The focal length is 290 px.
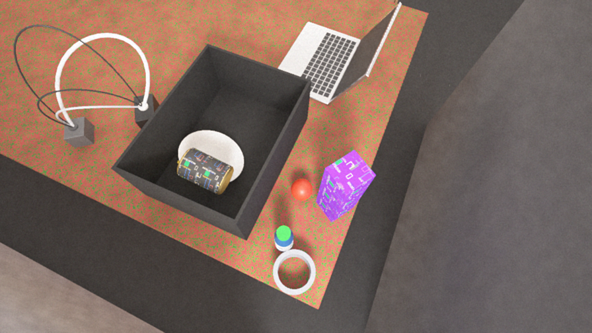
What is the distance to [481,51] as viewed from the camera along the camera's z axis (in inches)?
73.99

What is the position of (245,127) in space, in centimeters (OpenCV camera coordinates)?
(-15.0, -11.5, 87.3)

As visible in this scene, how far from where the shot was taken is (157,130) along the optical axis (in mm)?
714

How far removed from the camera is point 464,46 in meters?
1.90

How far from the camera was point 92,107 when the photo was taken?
2.310 ft

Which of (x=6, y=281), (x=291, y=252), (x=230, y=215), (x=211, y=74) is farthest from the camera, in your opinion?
(x=6, y=281)

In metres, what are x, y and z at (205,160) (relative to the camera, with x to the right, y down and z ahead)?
(-0.206, -0.013, 0.667)

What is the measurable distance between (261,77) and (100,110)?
19.97 inches

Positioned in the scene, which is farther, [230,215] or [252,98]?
[252,98]

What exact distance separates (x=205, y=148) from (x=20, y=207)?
122.0 centimetres

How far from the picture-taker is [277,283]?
0.65 metres

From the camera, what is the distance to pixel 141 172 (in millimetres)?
715

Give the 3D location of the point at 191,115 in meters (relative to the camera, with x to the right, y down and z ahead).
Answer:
(-0.294, -0.143, 0.834)

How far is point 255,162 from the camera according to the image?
826mm

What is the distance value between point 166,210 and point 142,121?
0.25 meters

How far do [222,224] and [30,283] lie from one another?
0.84 m

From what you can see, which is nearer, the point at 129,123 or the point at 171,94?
the point at 171,94

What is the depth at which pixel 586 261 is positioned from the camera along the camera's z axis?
14.95 inches

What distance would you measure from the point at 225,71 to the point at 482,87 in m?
0.86

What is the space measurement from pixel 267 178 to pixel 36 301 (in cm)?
80.8

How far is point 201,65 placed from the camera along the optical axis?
0.79m

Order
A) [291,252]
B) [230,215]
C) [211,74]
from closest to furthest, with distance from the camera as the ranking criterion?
[291,252] → [230,215] → [211,74]
